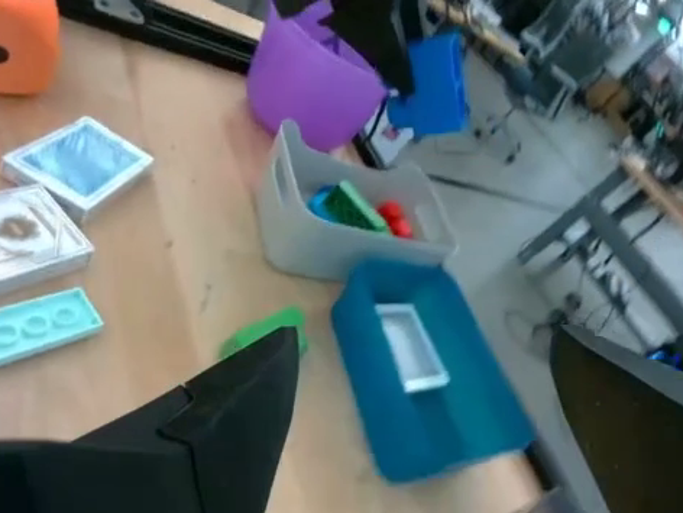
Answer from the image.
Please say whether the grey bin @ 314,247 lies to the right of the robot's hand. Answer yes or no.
No.
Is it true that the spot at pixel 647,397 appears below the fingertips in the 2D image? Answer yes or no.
Yes.
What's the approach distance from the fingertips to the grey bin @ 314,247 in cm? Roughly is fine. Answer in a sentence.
Moving straight along its axis, the tool tip reaches the level of the grey bin @ 314,247 after 30 centimetres.
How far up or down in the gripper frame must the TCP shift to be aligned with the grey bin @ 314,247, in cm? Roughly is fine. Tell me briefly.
The gripper should go 8 centimetres down.
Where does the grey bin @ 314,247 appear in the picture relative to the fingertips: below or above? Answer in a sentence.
In the picture, the grey bin @ 314,247 is above the fingertips.
